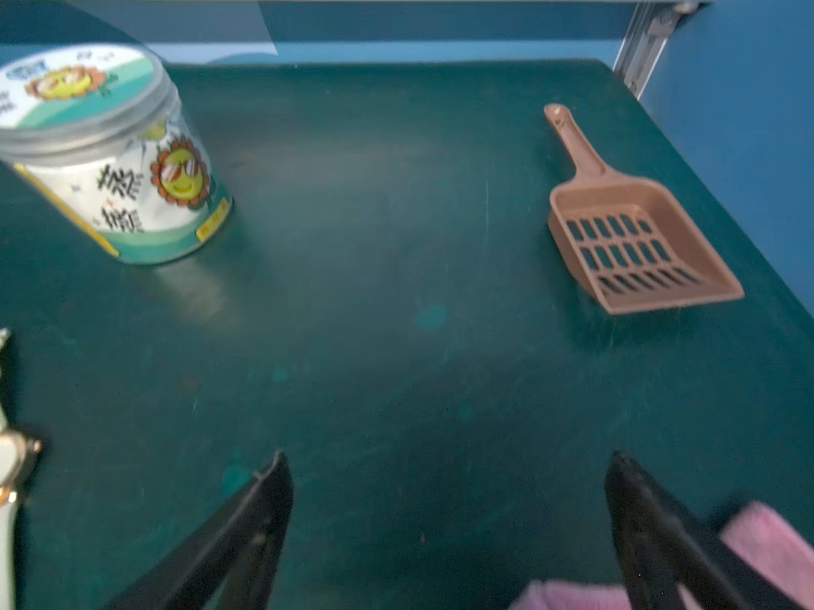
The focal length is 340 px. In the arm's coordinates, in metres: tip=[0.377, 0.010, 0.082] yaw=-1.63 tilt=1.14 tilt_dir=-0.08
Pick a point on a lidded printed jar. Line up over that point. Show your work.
Lidded printed jar: at (96, 153)
Going straight down, the gripper lands at: (435, 518)
Offset right in the image: about -0.175 m
Offset up in the image: about 0.133 m
Image right, in the arm's axes = (cos(yaw), sin(yaw)) = (cos(-1.63), sin(-1.63)) = (-0.059, -0.998)
Image up, in the arm's axes = (-sin(yaw), cos(yaw)) = (0.998, -0.059)
Move = offset right * image right + offset up * image up = -0.175 * (-0.059, -0.998) + 0.133 * (0.998, -0.059) = (0.143, 0.167) m
New position = tip + move = (0.377, 0.010) + (0.143, 0.167) = (0.520, 0.177) m
Distance to move = sqrt(0.143^2 + 0.167^2) = 0.220 m
Lined up before the move (within 0.02 m)? 0.220 >= 0.02, so no
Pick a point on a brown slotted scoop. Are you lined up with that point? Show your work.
Brown slotted scoop: at (635, 248)
Going straight down, the gripper lands at: (435, 518)
Offset right in the image: about 0.134 m
Offset up in the image: about 0.147 m
Image right, in the arm's axes = (cos(yaw), sin(yaw)) = (cos(-1.63), sin(-1.63)) = (-0.059, -0.998)
Image up, in the arm's axes = (-sin(yaw), cos(yaw)) = (0.998, -0.059)
Move = offset right * image right + offset up * image up = 0.134 * (-0.059, -0.998) + 0.147 * (0.998, -0.059) = (0.139, -0.142) m
New position = tip + move = (0.377, 0.010) + (0.139, -0.142) = (0.516, -0.132) m
Distance to move = sqrt(0.139^2 + (-0.142)^2) = 0.199 m
Lined up (within 0.02 m)? 0.199 >= 0.02, so no
